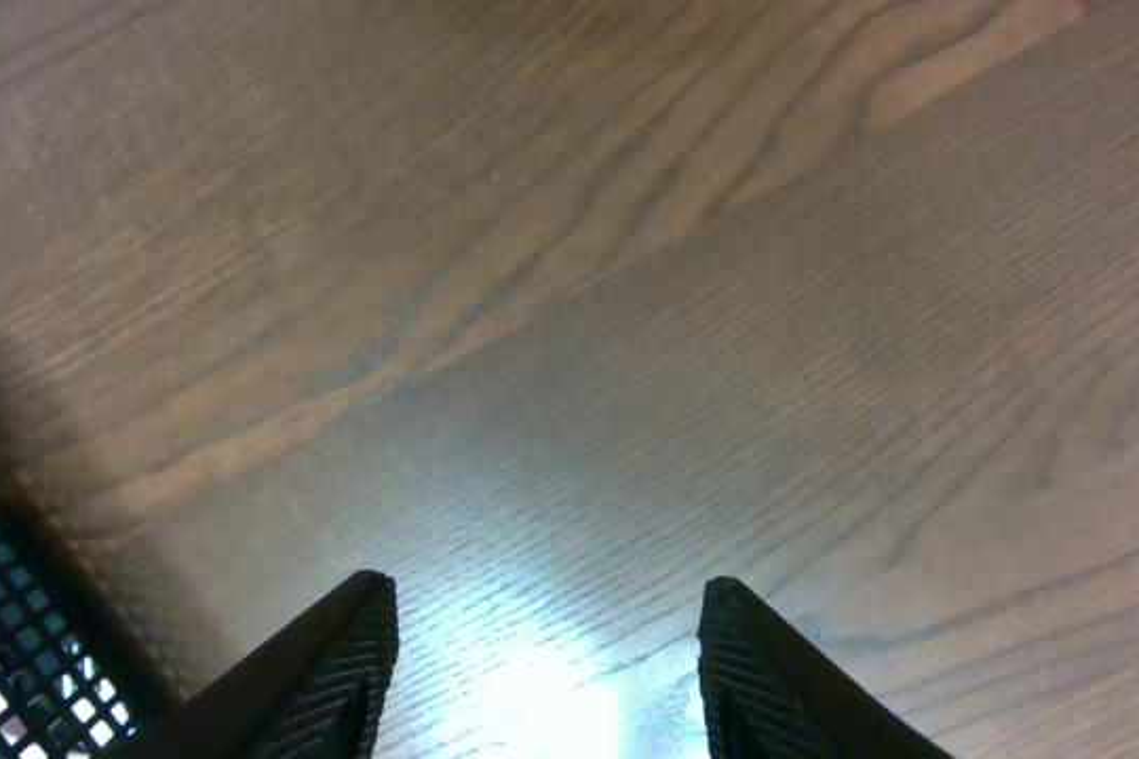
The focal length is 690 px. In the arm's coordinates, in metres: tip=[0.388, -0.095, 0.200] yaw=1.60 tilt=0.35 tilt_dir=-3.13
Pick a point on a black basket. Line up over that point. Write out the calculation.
Black basket: pixel (5, 641)
Going straight down, the gripper lands at: (542, 419)
Gap right in the picture ≈ -0.210 m
Gap up in the picture ≈ -0.082 m
Picture right, in the arm's axes = (cos(yaw), sin(yaw)) = (cos(1.60), sin(1.60)) = (-0.029, 1.000)
Picture up, in the arm's axes = (-sin(yaw), cos(yaw)) = (-1.000, -0.029)
Move = gap right × picture right + gap up × picture up = -0.210 × (-0.029, 1.000) + (-0.082) × (-1.000, -0.029) = (0.088, -0.208) m
Goal = tip + move = (0.388, -0.095) + (0.088, -0.208) = (0.476, -0.303) m
Length of the move = √(0.088² + (-0.208)²) = 0.226 m
Lined up before moving (within 0.02 m)? 0.226 ≥ 0.02, so no
